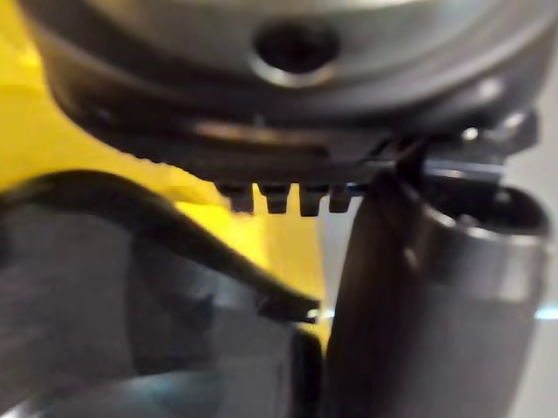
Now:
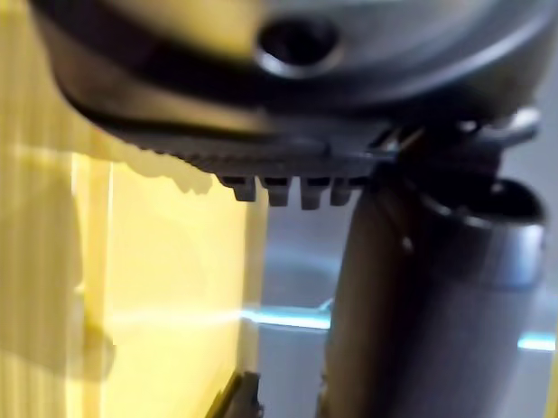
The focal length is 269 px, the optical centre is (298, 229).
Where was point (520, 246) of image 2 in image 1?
moved
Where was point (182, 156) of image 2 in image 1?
on the gripper
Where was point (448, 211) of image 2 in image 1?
on the gripper
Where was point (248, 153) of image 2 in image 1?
on the gripper
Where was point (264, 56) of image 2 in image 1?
moved
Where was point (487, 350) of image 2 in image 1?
moved
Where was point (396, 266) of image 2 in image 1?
on the gripper
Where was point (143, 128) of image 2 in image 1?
on the gripper
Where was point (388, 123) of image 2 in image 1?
on the gripper
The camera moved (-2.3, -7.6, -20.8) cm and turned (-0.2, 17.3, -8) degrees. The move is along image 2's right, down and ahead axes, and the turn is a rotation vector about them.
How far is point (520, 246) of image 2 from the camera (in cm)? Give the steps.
In image 1: it moved, so can't triangulate
Depth: about 4.6 cm
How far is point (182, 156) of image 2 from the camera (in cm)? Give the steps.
In image 1: it moves with the camera, so can't triangulate
Depth: about 6.3 cm
